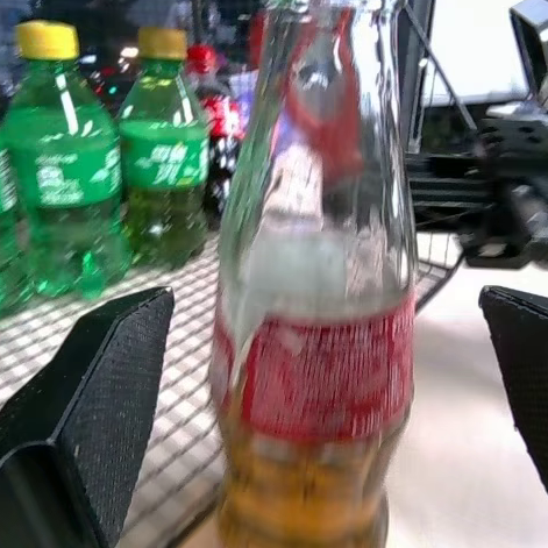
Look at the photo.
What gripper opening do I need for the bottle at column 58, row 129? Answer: It measures about 59 mm.
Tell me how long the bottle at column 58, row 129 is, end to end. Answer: Somewhere around 165 mm.
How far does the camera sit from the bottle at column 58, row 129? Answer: Roughly 259 mm.
